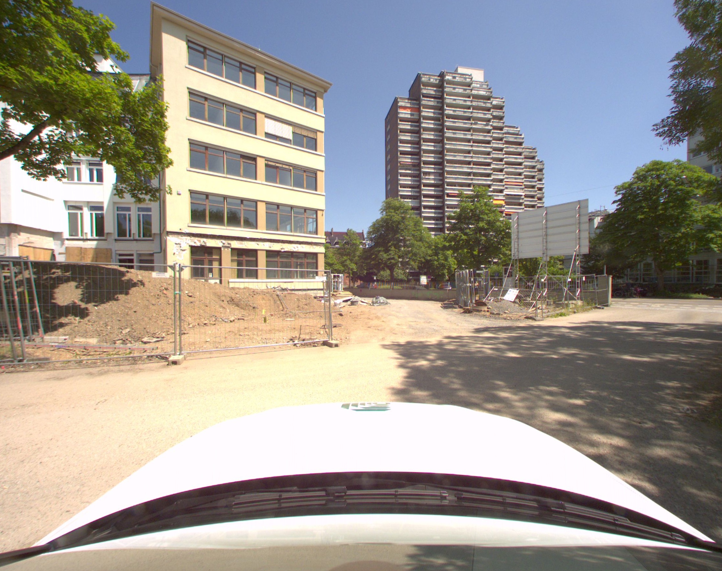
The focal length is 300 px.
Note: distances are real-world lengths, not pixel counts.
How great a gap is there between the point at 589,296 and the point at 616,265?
2430 cm

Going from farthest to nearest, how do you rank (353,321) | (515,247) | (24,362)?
(515,247) → (353,321) → (24,362)

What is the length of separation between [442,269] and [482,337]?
154 ft

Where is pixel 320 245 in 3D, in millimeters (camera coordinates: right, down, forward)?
(-3993, -3911, 29673)

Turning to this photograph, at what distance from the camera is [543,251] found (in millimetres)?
21476

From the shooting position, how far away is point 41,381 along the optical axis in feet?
16.4

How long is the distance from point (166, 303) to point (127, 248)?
2111 cm

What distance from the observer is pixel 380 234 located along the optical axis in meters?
40.8

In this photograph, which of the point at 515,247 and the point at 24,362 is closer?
the point at 24,362

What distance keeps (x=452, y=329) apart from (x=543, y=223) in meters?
15.5

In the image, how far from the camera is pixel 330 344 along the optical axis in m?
7.90

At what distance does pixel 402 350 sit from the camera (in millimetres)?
7326

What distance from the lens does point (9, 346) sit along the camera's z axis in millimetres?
6279

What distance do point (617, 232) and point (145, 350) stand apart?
40897mm

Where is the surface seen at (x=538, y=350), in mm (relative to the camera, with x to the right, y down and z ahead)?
(4216, 1517, 7164)

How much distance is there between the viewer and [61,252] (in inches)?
1026

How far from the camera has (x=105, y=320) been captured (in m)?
9.35

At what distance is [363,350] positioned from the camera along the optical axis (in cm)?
735

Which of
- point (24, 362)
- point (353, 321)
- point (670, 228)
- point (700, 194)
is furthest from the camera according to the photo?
point (670, 228)

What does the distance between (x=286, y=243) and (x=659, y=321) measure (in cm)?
2503

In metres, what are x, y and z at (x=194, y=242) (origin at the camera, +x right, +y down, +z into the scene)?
(-12.81, -3.22, 23.31)

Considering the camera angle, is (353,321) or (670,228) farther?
(670,228)

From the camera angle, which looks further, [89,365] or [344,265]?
[344,265]
